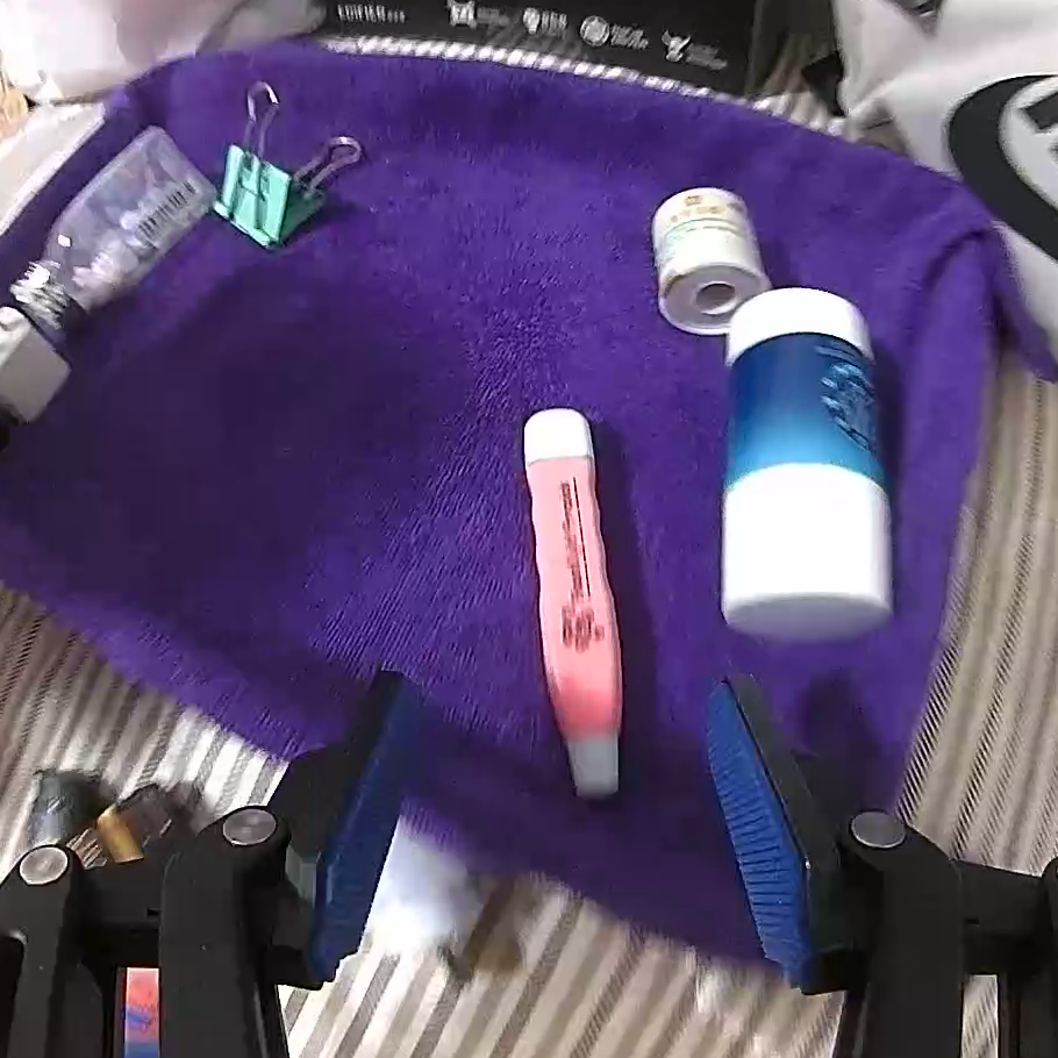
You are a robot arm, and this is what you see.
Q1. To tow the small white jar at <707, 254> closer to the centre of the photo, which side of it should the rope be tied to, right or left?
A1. Left.

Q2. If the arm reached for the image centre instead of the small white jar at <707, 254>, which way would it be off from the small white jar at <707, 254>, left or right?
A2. Left.

